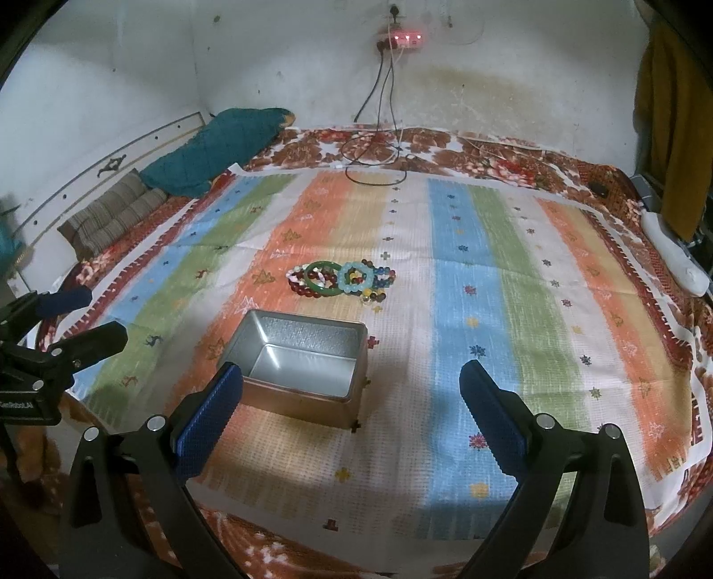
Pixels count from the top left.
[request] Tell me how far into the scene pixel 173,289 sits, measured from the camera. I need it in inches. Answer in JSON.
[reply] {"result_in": 16.8}
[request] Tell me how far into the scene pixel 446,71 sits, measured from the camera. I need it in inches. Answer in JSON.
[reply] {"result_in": 28.9}
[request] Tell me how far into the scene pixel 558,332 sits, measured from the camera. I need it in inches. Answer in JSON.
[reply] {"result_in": 13.0}
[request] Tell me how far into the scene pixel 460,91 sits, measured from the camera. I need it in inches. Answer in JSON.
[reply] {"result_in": 30.8}
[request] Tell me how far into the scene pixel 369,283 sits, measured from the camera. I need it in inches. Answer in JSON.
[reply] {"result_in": 16.4}
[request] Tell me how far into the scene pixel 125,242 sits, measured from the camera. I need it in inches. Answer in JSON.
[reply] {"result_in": 21.8}
